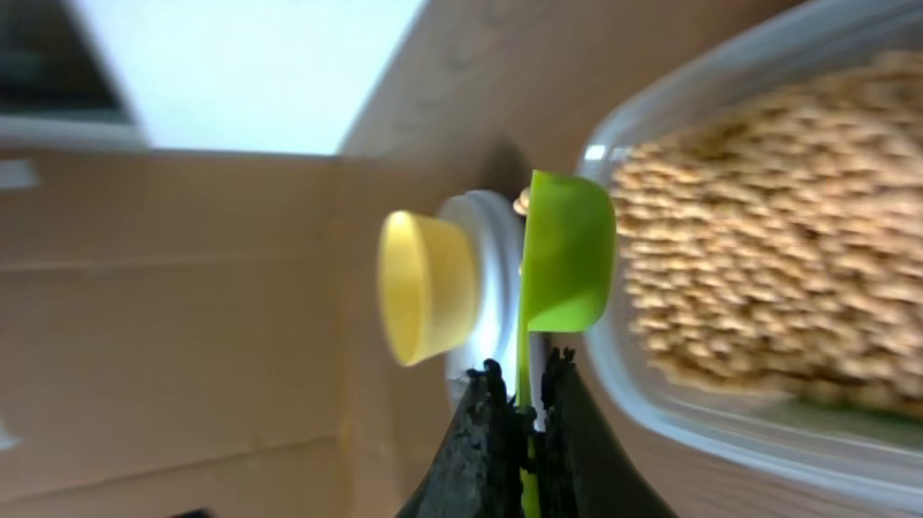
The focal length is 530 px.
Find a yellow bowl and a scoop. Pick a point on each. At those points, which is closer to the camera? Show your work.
Yellow bowl: at (428, 267), depth: about 36.0 cm
Scoop: at (572, 225), depth: about 11.9 cm
Depths: 11.9 < 36.0
Closer: scoop
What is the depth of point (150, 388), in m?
0.969
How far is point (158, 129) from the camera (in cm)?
94.7
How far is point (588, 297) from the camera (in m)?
0.116
